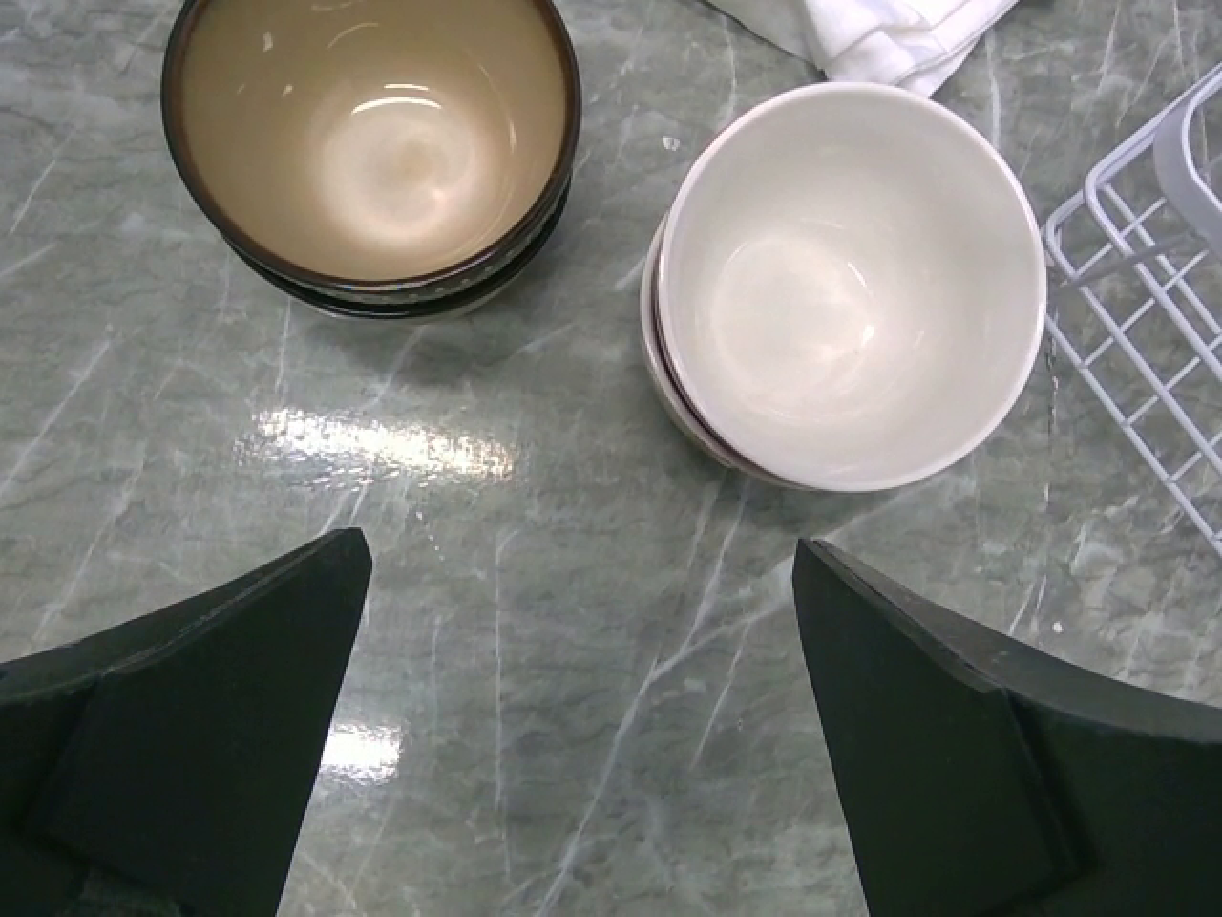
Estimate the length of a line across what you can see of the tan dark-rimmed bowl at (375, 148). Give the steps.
Actual size ~ 10.7 cm
Opposite edges: (172, 157), (573, 157)
Apparent size = 573 - 172 = 401 px
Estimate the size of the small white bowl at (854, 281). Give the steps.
Actual size ~ 11.5 cm
Opposite edges: (851, 85), (851, 490)
Apparent size = 490 - 85 = 405 px
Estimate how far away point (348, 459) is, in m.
0.272
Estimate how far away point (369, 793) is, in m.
0.262
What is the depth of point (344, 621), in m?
0.138
